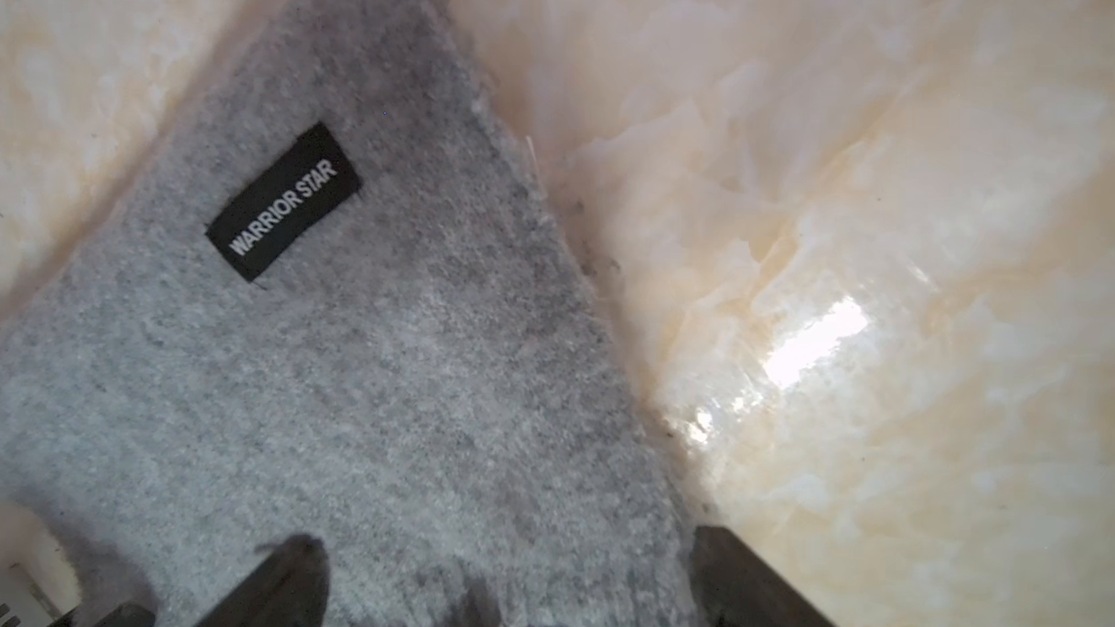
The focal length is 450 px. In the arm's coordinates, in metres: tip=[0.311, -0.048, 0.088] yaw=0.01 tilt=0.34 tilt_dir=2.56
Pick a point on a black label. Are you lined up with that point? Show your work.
Black label: at (283, 201)
Spot straight below the gripper: (549, 427)
Gap right in the image ≈ -0.085 m
Gap up in the image ≈ 0.067 m
Image right, in the arm's axes = (cos(yaw), sin(yaw)) = (cos(0.01), sin(0.01)) = (1.000, 0.010)
Image up, in the arm's axes = (-sin(yaw), cos(yaw)) = (-0.010, 1.000)
Move = gap right × image right + gap up × image up = -0.085 × (1.000, 0.010) + 0.067 × (-0.010, 1.000) = (-0.086, 0.066) m
Target = tip + move = (0.311, -0.048) + (-0.086, 0.066) = (0.225, 0.018) m
Length of the move = √((-0.086)² + 0.066²) = 0.108 m
Lined up (within 0.02 m)? 0.108 ≥ 0.02, so no
